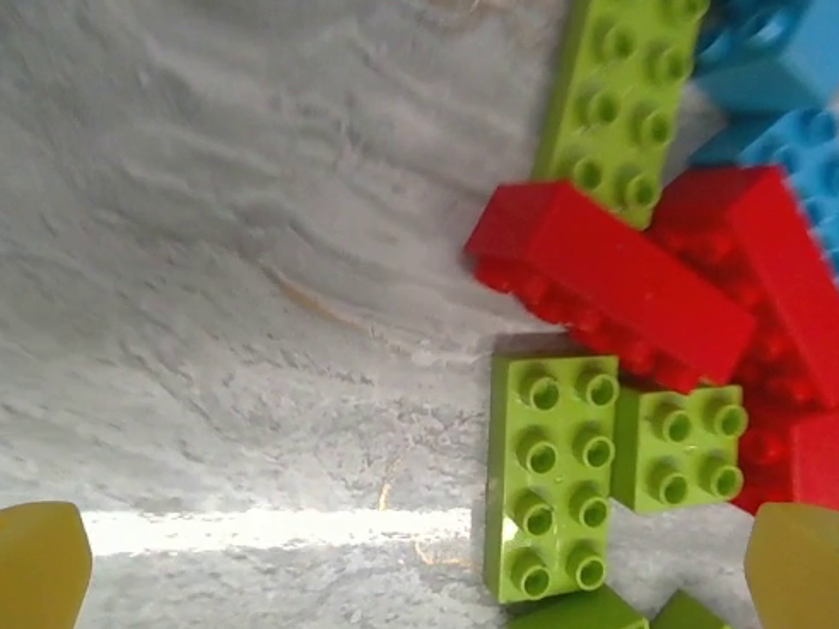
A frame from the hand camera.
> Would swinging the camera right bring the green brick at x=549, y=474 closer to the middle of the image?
yes
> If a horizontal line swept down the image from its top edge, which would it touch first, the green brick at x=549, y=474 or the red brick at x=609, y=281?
the red brick
